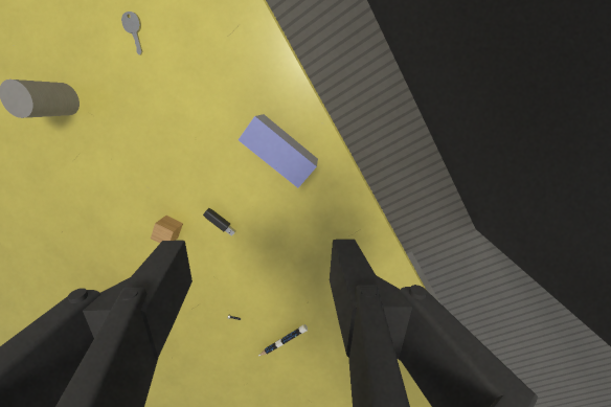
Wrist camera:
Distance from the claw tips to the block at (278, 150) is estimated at 7.7 in.
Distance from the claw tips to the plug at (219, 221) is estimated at 10.5 in.
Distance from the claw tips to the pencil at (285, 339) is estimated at 14.6 in.
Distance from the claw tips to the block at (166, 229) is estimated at 11.7 in.
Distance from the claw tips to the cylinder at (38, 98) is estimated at 14.0 in.
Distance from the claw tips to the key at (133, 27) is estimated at 13.4 in.
